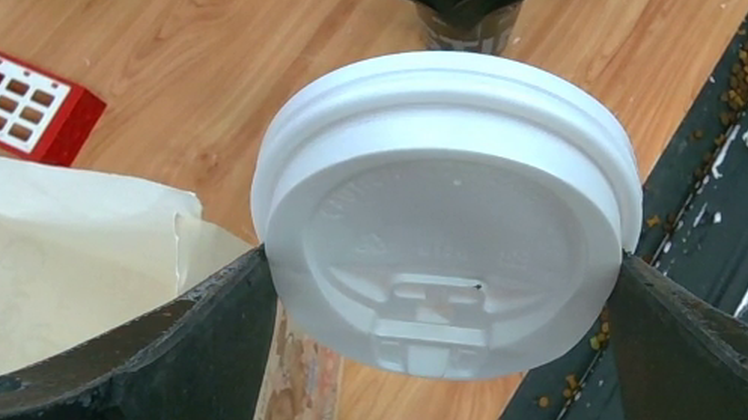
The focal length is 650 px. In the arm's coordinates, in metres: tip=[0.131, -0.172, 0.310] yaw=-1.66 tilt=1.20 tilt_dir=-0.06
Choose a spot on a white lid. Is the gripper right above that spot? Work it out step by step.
White lid: at (449, 179)
Where the gripper would land: (443, 261)
Error right in the picture: about 0.002 m
Error up in the picture: about 0.008 m
Picture right, in the arm's axes = (cos(yaw), sin(yaw)) = (cos(-1.66), sin(-1.66)) = (-0.089, -0.996)
Picture up, in the arm's axes = (-sin(yaw), cos(yaw)) = (0.996, -0.089)
Move = error right * picture right + error up * picture up = 0.002 * (-0.089, -0.996) + 0.008 * (0.996, -0.089) = (0.008, -0.003) m
New position = tip + move = (0.131, -0.172) + (0.008, -0.003) = (0.139, -0.175) m
Length of the move = sqrt(0.008^2 + (-0.003)^2) = 0.009 m
Lined up (within 0.02 m)? 0.009 < 0.02, so yes
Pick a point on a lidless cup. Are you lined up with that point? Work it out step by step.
Lidless cup: at (483, 36)
Where the gripper would land: (443, 261)
Error right in the picture: about 0.012 m
Error up in the picture: about 0.182 m
Picture right, in the arm's axes = (cos(yaw), sin(yaw)) = (cos(-1.66), sin(-1.66)) = (-0.089, -0.996)
Picture up, in the arm's axes = (-sin(yaw), cos(yaw)) = (0.996, -0.089)
Move = error right * picture right + error up * picture up = 0.012 * (-0.089, -0.996) + 0.182 * (0.996, -0.089) = (0.180, -0.028) m
New position = tip + move = (0.131, -0.172) + (0.180, -0.028) = (0.311, -0.200) m
Length of the move = sqrt(0.180^2 + (-0.028)^2) = 0.182 m
Lined up (within 0.02 m)? 0.182 >= 0.02, so no
